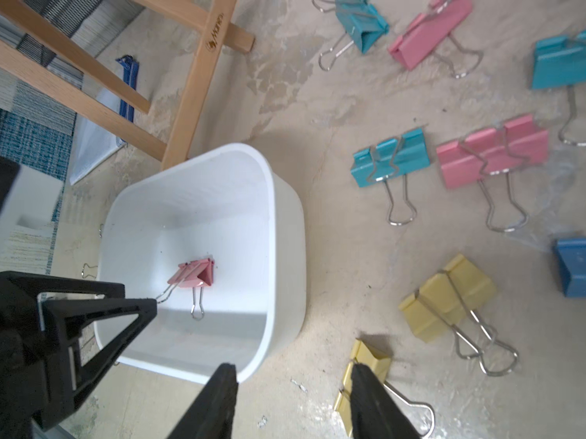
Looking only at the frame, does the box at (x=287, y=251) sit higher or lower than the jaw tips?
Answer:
Higher
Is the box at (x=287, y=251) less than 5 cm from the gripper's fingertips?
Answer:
No
